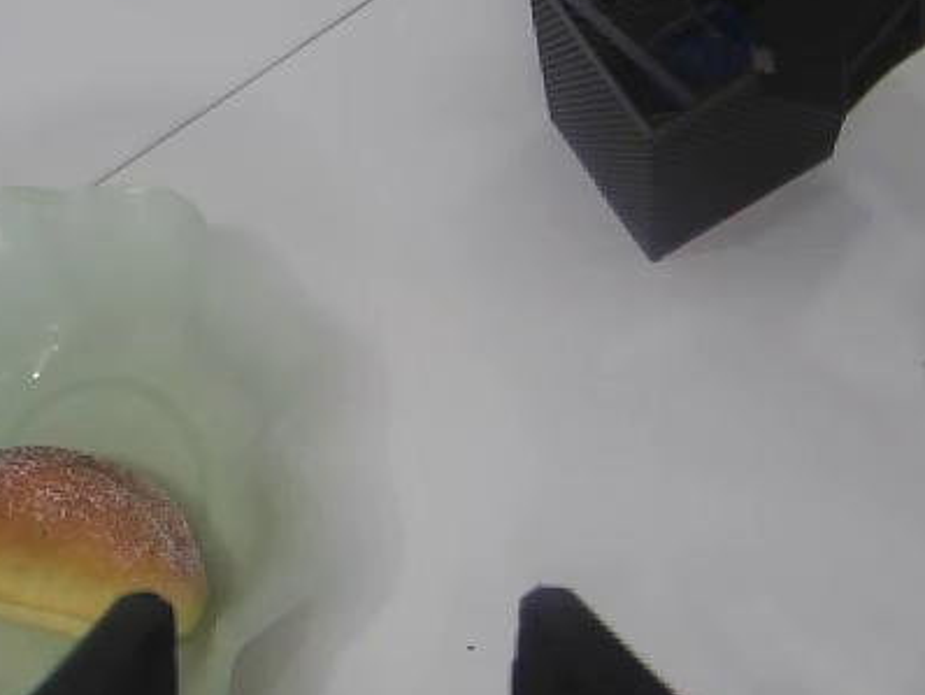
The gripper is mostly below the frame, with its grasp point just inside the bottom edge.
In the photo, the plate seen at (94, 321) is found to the left of the gripper.
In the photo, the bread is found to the left of the gripper.
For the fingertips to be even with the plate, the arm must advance three hundred twenty-one millimetres.
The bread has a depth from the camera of three hundred seventy-five millimetres.
